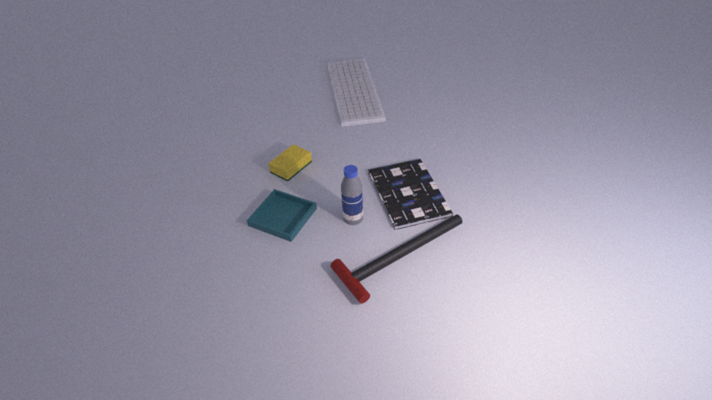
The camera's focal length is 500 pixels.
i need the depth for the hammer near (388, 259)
1.06 meters.
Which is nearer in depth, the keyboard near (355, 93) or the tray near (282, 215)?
The tray.
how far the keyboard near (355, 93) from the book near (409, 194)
0.47 meters.
